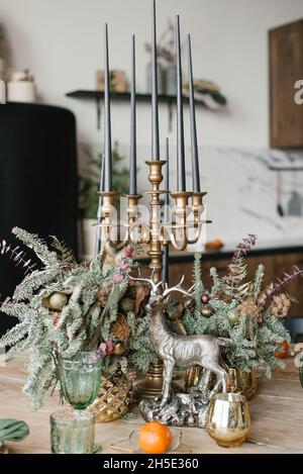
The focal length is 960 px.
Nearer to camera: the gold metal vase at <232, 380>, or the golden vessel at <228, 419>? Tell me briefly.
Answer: That would be the golden vessel.
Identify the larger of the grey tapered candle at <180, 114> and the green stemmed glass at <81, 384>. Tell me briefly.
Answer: The grey tapered candle, by longest dimension.
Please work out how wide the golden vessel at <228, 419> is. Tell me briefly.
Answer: It's about 7 cm across.
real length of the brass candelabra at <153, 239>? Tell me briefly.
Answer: Approximately 45 cm.
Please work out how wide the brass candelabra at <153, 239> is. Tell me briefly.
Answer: Close to 18 cm.
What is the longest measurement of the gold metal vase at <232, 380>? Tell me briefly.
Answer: Estimated 14 cm.
